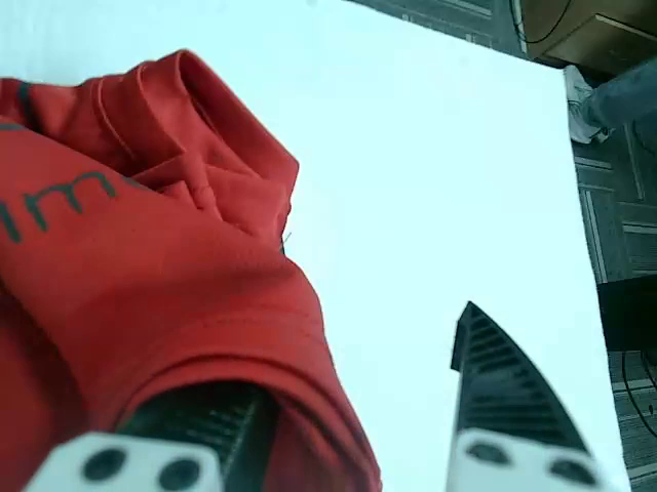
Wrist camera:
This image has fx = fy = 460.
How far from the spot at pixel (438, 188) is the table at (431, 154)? 2.4 cm
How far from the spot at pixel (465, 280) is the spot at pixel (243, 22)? 21.1 cm
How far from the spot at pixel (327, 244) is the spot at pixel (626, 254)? 160.3 cm
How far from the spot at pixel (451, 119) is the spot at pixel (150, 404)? 29.2 cm
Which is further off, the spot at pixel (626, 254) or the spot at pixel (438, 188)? The spot at pixel (626, 254)
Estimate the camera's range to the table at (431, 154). 31.4 cm
